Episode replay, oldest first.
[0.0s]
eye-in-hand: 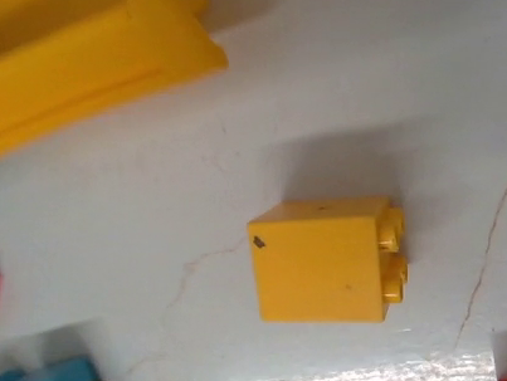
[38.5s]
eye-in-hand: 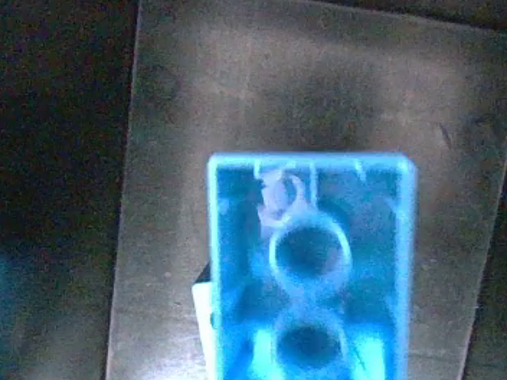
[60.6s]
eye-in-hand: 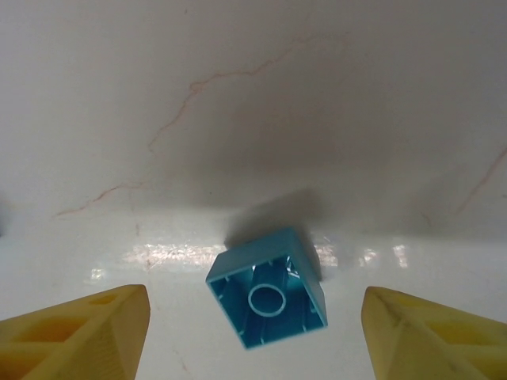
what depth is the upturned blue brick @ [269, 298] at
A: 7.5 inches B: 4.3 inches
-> B
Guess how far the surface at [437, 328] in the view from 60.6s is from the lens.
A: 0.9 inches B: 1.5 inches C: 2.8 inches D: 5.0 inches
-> C
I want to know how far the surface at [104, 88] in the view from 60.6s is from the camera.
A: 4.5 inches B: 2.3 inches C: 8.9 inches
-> A
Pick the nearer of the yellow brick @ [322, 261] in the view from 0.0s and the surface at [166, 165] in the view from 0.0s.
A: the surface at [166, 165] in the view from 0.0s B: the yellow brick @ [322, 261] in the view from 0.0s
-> B
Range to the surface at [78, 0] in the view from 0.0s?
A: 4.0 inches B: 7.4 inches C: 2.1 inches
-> B
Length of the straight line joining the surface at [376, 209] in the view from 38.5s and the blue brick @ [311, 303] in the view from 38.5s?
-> 0.7 inches.
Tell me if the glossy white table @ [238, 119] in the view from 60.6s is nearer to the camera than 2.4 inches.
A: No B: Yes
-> A
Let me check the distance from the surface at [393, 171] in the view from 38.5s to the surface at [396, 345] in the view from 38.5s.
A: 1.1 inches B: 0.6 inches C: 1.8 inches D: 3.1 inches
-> A
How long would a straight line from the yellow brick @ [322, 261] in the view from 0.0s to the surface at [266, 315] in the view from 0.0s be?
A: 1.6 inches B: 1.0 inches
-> B
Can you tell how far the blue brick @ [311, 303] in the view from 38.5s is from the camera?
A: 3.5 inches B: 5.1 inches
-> A
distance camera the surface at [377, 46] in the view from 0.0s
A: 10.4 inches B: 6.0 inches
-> B
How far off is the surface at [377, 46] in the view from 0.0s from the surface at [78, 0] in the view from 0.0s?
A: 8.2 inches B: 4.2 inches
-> B
